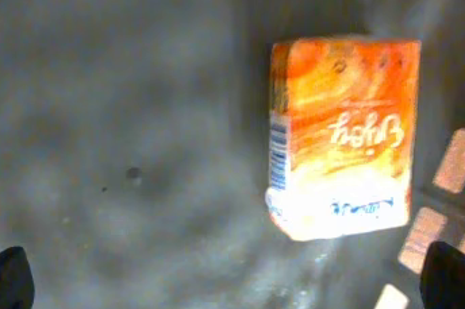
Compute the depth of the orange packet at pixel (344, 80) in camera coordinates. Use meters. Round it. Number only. 0.16
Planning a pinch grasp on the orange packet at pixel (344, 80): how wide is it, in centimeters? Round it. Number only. 6
